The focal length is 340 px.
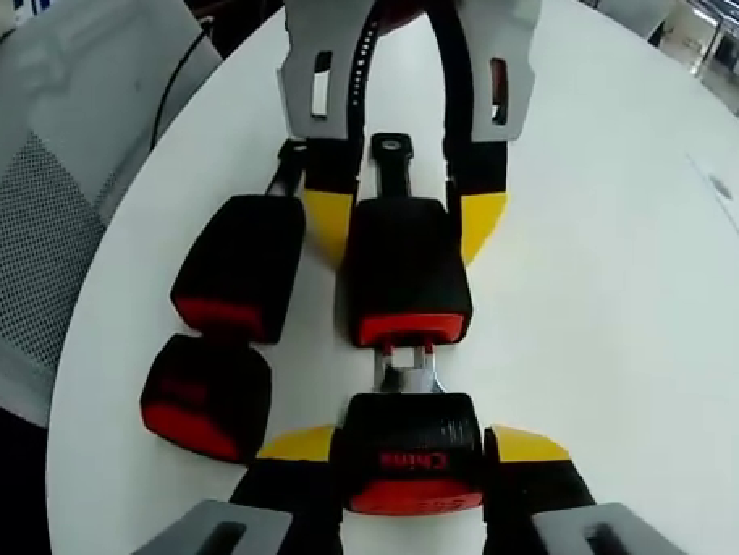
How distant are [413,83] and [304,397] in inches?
12.31

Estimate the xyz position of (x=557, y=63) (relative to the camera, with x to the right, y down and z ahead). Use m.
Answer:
(0.252, -0.302, 0.356)

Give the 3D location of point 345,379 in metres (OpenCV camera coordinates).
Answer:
(-0.011, 0.046, 0.151)

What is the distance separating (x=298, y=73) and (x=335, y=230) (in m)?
0.07

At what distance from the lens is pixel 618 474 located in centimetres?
11.7

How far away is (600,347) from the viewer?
0.16 metres

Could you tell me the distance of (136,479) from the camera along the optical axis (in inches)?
4.57

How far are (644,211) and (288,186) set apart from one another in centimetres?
29.2

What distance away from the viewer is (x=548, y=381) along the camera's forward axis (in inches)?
5.88

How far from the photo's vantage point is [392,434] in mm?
114

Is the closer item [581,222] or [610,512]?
[610,512]

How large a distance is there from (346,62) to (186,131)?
241 mm

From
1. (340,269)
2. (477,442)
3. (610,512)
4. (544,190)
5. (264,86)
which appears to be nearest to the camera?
(610,512)

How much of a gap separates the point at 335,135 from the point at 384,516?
0.15 m

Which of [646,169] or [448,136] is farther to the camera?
[646,169]

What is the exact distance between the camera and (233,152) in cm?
24.7

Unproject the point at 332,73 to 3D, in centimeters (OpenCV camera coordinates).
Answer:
(-1.5, -7.4, 10.9)

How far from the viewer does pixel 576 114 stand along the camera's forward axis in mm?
292

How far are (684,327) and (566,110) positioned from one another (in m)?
0.25

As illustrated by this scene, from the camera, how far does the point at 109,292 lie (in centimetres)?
17.5

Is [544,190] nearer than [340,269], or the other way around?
[340,269]

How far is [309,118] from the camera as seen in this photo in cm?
11.9

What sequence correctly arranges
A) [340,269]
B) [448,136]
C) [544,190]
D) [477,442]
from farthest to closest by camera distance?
[544,190] → [340,269] → [448,136] → [477,442]
